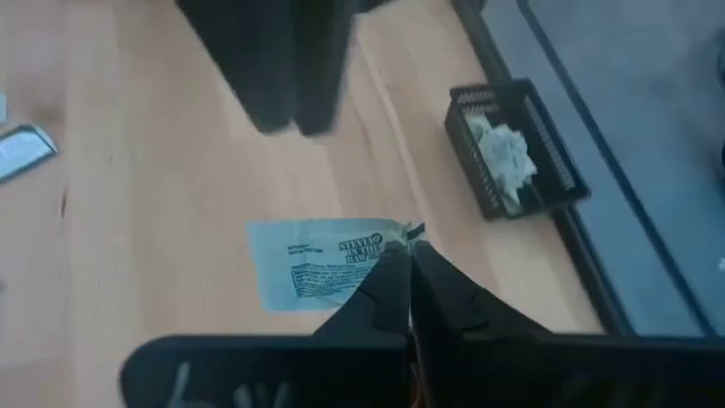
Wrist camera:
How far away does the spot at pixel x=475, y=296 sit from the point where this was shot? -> 0.073 m
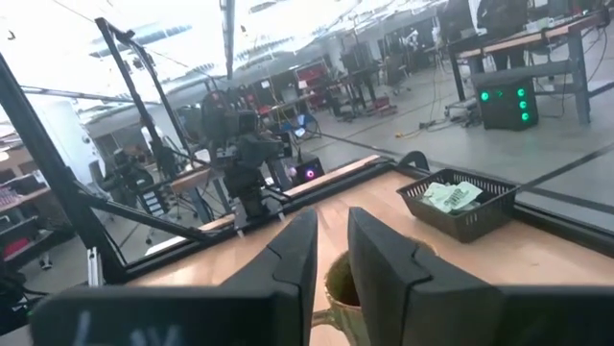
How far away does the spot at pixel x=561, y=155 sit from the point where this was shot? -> 2.323 m
